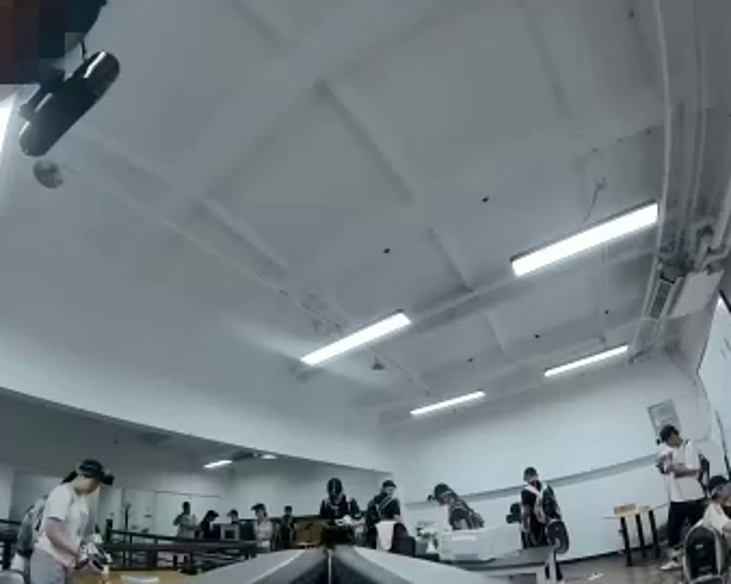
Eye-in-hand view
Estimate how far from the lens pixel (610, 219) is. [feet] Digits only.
7.7
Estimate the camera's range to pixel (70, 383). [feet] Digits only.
7.4
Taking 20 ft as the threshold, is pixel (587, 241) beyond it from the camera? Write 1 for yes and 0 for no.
0
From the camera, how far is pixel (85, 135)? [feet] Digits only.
7.1
